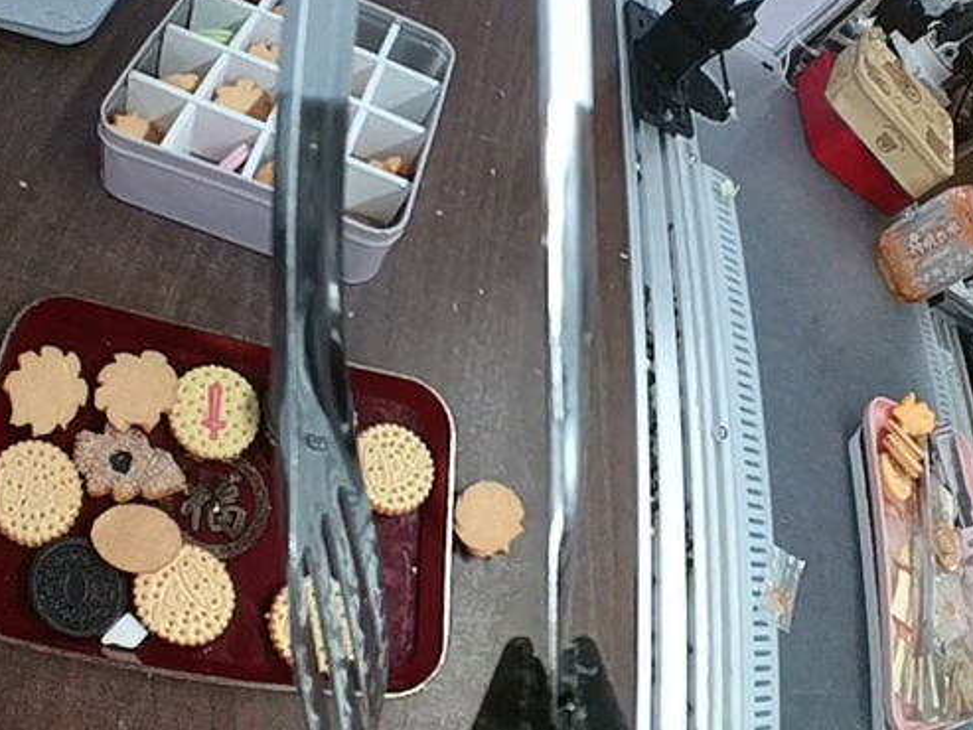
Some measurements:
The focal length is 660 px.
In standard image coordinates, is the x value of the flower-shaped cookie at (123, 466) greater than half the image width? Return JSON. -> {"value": "no"}
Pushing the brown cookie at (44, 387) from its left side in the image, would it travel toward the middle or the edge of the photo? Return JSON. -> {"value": "the middle"}
